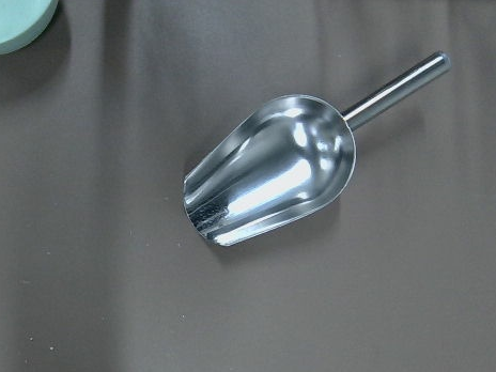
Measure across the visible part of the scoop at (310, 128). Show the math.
Actual size: about 8.8 cm
Endpoints: (283, 96), (350, 176)
Apparent size = sqrt((350 - 283)^2 + (176 - 96)^2) = 104 px
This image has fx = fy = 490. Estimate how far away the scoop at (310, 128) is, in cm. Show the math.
Depth = focal length * actual size / apparent size = 490 * 8.8 / 104 = 41.5 cm
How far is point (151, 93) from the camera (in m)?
0.448
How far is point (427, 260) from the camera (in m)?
0.436
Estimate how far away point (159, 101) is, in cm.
44.7
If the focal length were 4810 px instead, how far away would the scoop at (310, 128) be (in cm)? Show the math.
Depth = focal length * actual size / apparent size = 4810 * 8.8 / 104 = 407.0 cm
